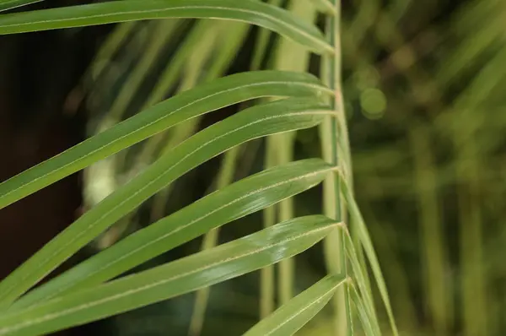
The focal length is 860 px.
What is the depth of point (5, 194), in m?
0.548
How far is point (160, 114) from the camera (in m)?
0.580
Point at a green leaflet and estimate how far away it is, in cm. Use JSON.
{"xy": [185, 227], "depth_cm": 54.5}
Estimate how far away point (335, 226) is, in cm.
64.0
